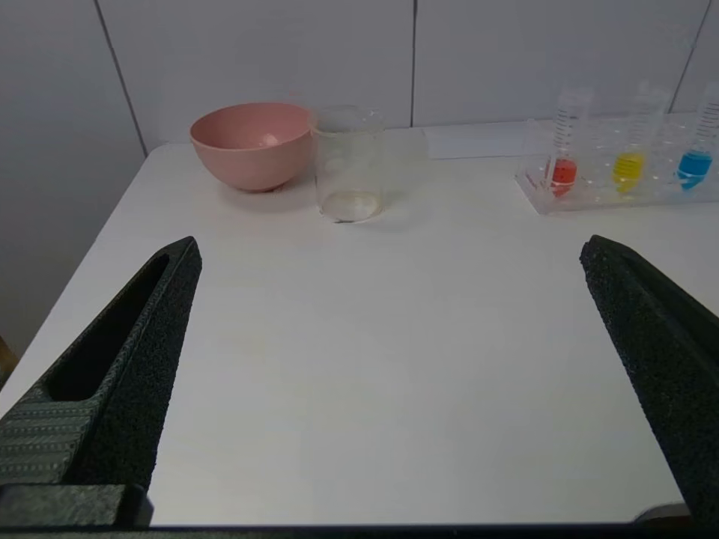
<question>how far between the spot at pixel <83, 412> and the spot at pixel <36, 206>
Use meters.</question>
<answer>0.869</answer>
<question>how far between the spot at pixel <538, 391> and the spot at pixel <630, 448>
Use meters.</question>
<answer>0.066</answer>
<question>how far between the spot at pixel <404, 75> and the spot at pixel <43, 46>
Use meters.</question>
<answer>0.480</answer>
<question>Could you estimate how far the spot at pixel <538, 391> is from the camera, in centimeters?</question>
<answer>35.3</answer>
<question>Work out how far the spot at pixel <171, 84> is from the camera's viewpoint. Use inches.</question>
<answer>26.1</answer>
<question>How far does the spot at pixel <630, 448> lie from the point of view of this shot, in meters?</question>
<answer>0.318</answer>
